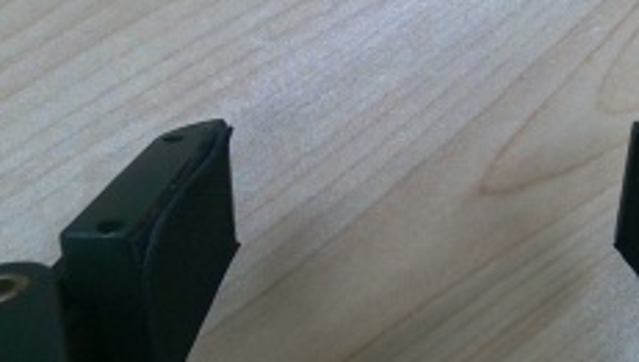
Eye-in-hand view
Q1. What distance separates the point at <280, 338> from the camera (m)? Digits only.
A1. 0.115

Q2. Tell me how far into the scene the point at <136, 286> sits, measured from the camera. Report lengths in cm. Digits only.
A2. 6.8

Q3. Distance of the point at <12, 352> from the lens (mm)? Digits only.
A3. 58

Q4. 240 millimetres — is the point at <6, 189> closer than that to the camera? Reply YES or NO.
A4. YES.

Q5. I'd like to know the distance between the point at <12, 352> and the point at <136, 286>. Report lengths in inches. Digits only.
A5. 0.5

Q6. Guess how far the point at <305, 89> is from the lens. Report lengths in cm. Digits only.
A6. 12.5

